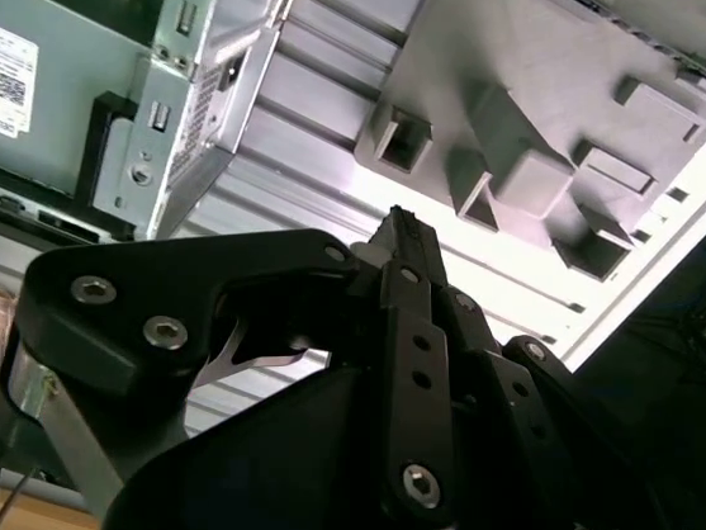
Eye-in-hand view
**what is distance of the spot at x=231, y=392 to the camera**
19.7 inches

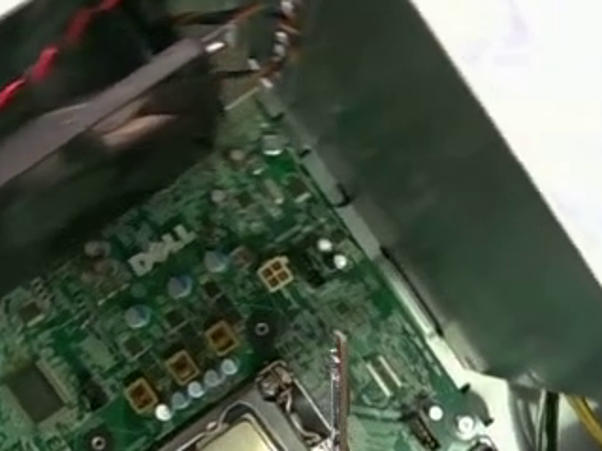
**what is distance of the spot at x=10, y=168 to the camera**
5.5 inches

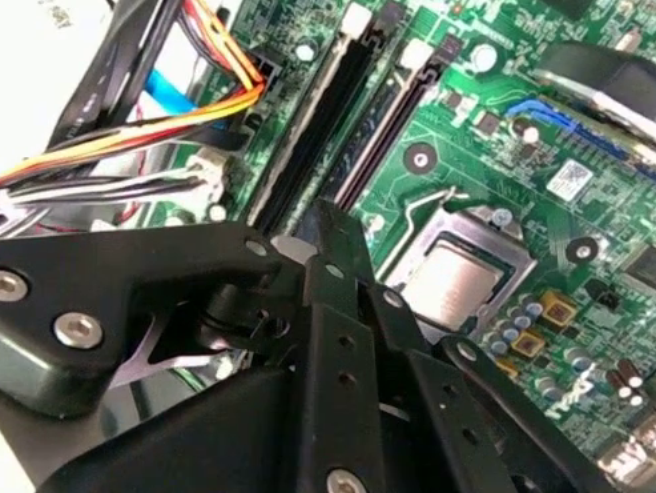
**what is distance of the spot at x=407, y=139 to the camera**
7.6 inches

